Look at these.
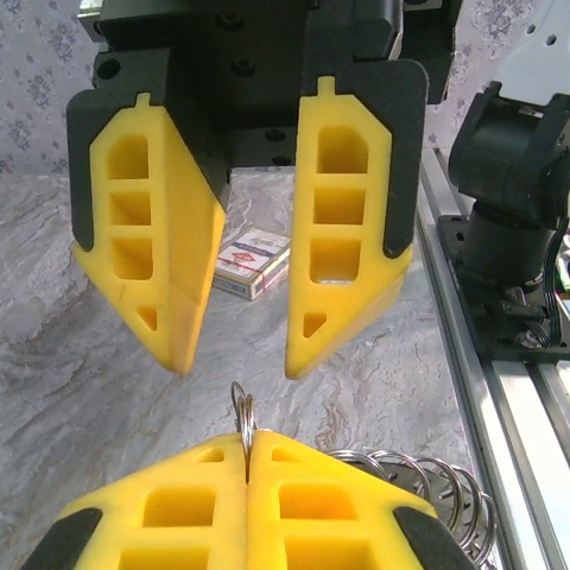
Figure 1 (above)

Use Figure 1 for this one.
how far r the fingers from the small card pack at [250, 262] Approximately 33.4 cm.
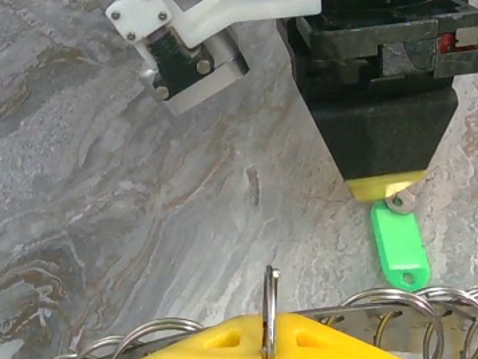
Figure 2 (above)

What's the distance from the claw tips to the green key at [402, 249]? Approximately 16.6 cm.
